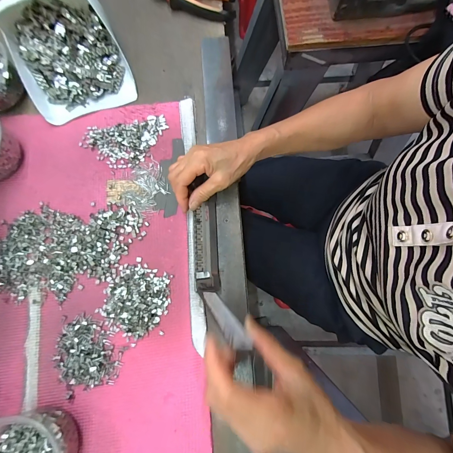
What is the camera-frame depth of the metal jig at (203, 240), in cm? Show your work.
Edge pixels: (200, 175), (208, 291)
Physical span parallel to the image plane ≈ 16.6 cm
Span in the image = √((208 - 200)² + (291 - 175)²) = 116 px
Focal length ≈ 250 px
Distance from the camera = focal length × physical span / span in the image = 250 × 16.6 / 116 = 35.8 cm
